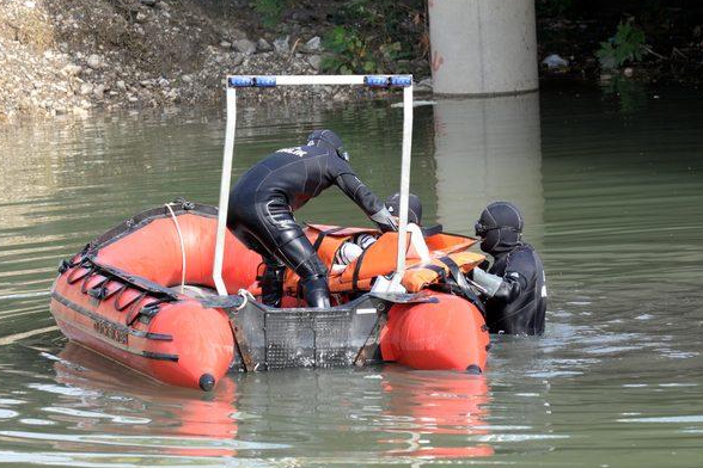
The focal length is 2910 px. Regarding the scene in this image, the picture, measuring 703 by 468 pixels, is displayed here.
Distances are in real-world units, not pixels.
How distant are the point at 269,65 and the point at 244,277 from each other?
25.1m

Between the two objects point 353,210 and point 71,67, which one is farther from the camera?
point 71,67

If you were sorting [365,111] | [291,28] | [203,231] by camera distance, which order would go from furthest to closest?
[291,28], [365,111], [203,231]

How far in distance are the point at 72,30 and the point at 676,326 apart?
28.4m

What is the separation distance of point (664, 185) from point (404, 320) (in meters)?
10.3

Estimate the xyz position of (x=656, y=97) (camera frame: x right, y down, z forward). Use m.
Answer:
(3.92, -1.76, 37.41)

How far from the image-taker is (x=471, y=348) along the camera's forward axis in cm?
1482

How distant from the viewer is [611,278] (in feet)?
62.2

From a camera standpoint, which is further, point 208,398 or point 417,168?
point 417,168

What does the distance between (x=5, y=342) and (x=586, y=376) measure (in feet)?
13.3

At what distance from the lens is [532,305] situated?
16.4 meters

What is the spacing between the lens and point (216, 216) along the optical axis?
1858 cm

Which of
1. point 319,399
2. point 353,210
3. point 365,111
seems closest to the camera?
point 319,399

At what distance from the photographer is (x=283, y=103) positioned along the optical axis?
41.3m

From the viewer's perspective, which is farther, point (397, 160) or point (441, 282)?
point (397, 160)

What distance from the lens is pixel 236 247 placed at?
18.5 metres

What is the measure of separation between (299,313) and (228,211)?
1569 mm

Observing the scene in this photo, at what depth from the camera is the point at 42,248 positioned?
22.1 meters

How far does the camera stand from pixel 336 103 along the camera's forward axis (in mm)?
40959

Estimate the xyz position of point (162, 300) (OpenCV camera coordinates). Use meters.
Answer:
(-1.00, 0.35, 15.33)

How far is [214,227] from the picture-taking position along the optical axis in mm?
18427

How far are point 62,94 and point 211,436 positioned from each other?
29771mm

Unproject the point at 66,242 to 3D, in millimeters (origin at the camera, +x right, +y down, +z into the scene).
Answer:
(-2197, 69, 22452)
